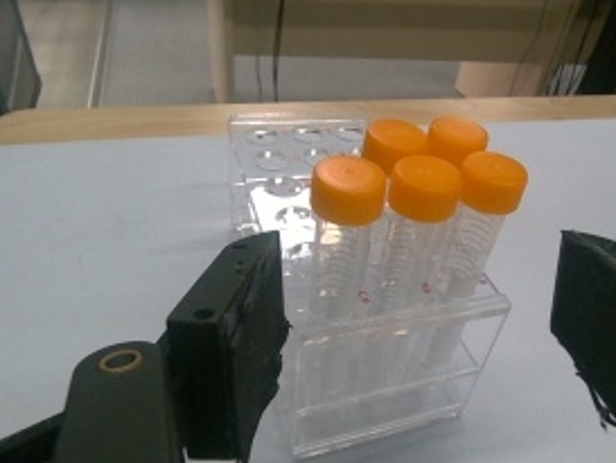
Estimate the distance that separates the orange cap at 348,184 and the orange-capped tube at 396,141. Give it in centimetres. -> approx 3.1 centimetres
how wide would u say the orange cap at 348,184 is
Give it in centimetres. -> 2.0 centimetres or so.
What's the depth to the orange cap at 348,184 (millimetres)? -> Around 133 millimetres.
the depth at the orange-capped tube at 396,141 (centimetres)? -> It's about 15.6 centimetres away.
